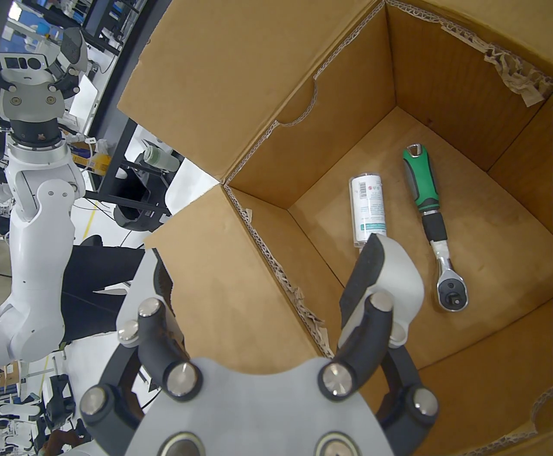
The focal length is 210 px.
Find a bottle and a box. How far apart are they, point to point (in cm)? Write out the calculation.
Bottle: at (366, 206), depth ≈ 26.5 cm
Box: at (431, 86), depth ≈ 20.5 cm
Difference across the image ≈ 13.3 cm
Depth difference = 26.5 − 20.5 = 6.0 cm
Straight-line distance = √(difference across the image² + depth difference²) = √(13.3² + 6.0²) = 14.6 cm
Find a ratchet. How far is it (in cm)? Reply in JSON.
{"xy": [431, 224], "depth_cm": 24.5}
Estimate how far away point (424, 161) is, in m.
0.249
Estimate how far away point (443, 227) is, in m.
0.241
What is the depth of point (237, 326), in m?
0.200
